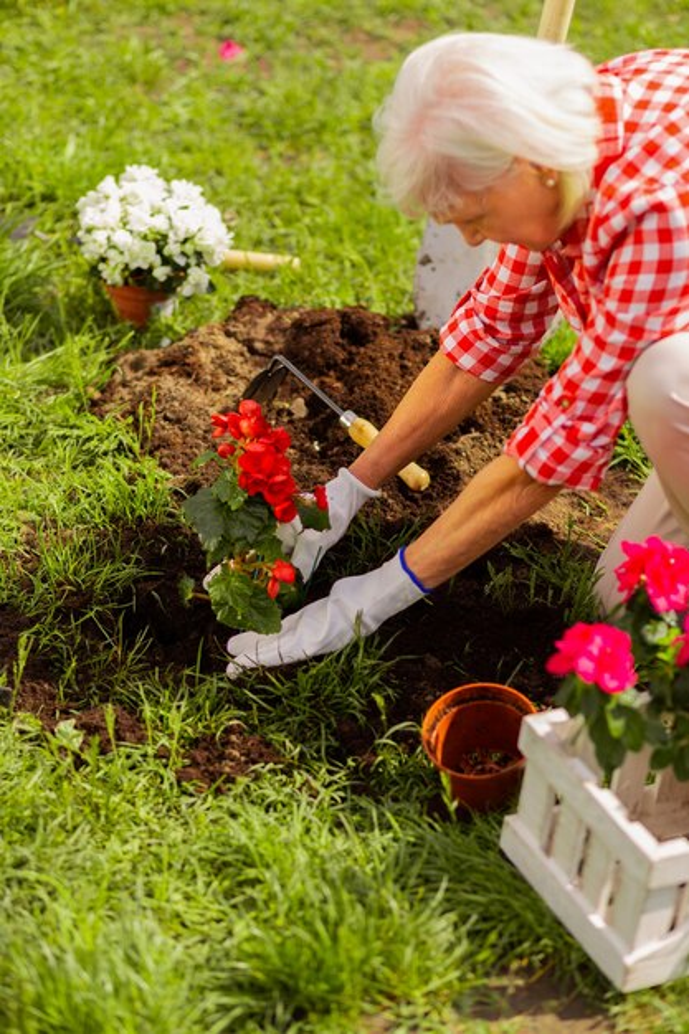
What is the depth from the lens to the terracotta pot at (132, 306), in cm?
412.5
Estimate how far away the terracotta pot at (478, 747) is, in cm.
280.9
